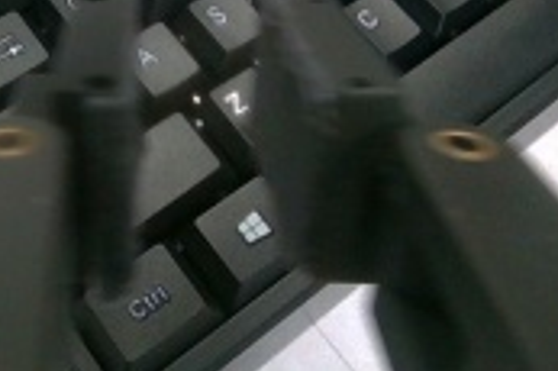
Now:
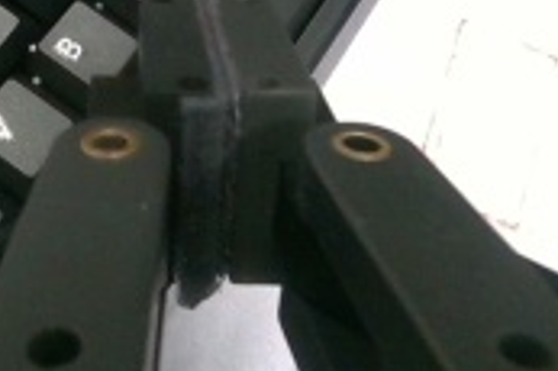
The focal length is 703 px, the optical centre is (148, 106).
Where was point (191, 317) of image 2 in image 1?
hidden
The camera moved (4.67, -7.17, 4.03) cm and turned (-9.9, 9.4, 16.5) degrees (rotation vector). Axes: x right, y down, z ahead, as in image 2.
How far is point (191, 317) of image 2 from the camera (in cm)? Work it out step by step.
Match in image 1: hidden, so can't triangulate
Depth ~ 12.8 cm
